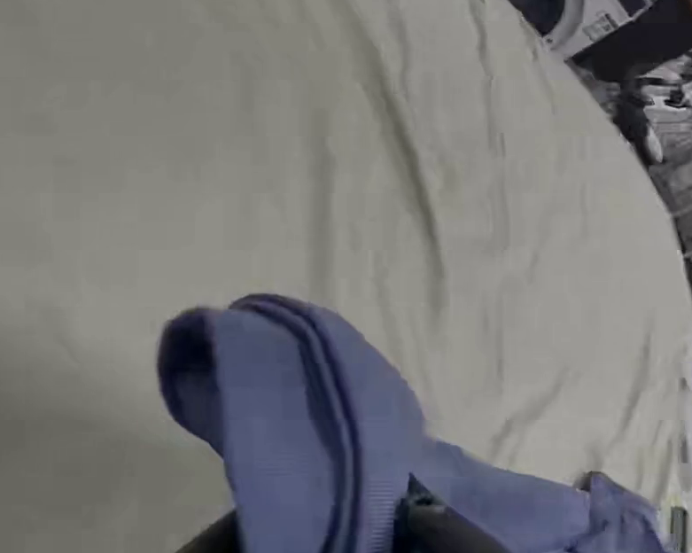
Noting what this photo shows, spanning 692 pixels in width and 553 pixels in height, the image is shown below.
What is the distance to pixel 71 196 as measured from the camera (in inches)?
8.03

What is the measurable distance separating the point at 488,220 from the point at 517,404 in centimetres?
17.6

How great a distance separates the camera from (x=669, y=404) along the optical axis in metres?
0.727

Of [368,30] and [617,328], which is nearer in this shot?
[368,30]

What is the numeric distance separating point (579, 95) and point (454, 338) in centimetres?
88.5

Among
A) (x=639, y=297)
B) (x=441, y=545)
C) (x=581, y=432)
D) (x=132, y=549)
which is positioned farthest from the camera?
(x=639, y=297)

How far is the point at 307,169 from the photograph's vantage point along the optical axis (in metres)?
0.319

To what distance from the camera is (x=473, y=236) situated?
1.448 ft

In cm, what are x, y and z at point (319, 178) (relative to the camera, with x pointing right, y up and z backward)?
(-1.7, 6.4, -32.4)

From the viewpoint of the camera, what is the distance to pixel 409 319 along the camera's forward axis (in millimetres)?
346

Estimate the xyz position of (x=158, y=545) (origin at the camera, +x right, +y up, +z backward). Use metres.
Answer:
(-0.079, -0.115, -0.186)

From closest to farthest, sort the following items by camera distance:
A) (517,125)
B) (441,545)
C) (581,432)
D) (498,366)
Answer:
(441,545), (498,366), (581,432), (517,125)

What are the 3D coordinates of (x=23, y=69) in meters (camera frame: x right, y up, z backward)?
(-0.156, 0.099, -0.198)

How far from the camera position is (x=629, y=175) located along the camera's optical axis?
1072 millimetres

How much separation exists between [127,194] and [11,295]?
0.076 m

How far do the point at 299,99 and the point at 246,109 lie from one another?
52 mm

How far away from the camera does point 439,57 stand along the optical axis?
1.736 ft

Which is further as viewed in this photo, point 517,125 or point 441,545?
point 517,125

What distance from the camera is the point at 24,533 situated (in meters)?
0.150

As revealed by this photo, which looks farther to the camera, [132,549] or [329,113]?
[329,113]

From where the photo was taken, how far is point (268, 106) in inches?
12.26

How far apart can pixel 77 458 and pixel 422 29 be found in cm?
53.6

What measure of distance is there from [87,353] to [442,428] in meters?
0.237
